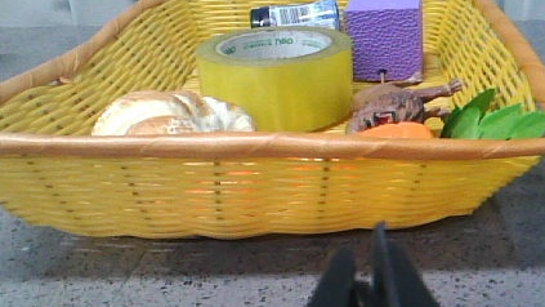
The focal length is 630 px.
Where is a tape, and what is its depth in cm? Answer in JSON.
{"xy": [273, 76], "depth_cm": 40.5}
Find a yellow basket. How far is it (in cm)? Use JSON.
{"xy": [259, 182], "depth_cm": 26.8}
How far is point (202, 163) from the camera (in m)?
0.260
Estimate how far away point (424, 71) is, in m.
0.539
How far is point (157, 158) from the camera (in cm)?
25.7
